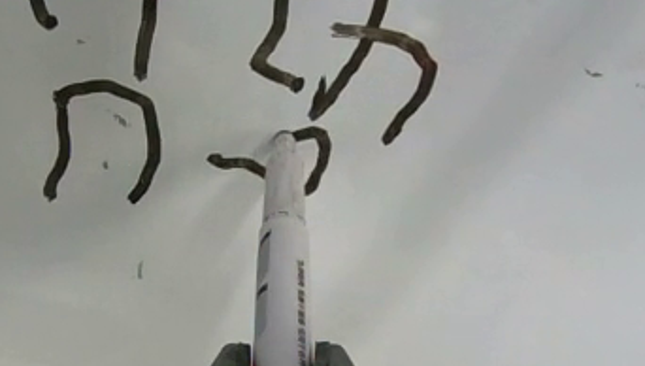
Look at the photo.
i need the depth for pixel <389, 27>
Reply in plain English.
The camera is 16.7 centimeters from pixel <389, 27>.
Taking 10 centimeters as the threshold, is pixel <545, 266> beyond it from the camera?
yes
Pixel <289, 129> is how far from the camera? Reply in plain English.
Close to 18.4 centimeters.
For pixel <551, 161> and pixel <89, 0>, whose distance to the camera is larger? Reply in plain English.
I think pixel <551, 161>.
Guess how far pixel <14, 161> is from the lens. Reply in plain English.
It's 18.6 centimeters away.
